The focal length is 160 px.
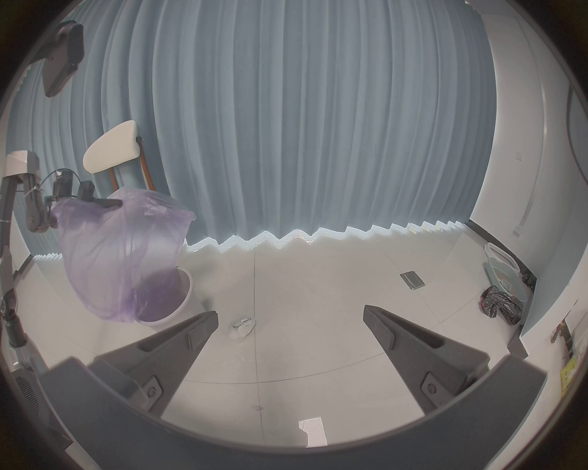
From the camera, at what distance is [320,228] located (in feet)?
3.46

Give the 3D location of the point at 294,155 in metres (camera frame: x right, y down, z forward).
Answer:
(0.006, -0.398, 0.744)

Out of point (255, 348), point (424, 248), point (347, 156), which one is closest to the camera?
point (255, 348)

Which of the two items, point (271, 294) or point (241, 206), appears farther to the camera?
point (241, 206)

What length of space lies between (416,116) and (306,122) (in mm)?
668

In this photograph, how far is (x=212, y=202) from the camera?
0.77m

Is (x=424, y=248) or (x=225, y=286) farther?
(x=424, y=248)

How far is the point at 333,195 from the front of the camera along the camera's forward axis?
0.89 metres

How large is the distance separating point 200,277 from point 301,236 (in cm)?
63.1

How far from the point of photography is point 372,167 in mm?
806

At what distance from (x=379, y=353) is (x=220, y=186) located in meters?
1.03

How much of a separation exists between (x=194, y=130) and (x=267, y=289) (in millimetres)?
791

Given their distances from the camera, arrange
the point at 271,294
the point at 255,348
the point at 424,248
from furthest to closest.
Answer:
the point at 424,248 → the point at 271,294 → the point at 255,348

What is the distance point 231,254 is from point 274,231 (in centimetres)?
28.9

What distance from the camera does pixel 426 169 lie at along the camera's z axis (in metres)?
0.81

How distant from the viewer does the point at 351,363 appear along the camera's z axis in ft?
1.38

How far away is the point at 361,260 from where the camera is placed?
2.700 feet

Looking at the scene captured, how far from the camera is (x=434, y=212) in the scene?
3.341ft

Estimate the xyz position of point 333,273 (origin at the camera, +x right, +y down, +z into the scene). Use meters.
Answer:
(0.196, 0.188, 0.753)

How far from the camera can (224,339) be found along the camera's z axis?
1.610 feet

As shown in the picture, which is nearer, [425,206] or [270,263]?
[270,263]

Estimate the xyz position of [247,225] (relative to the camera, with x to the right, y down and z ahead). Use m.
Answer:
(-0.259, -0.057, 0.888)

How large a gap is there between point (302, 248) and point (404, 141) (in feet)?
2.89
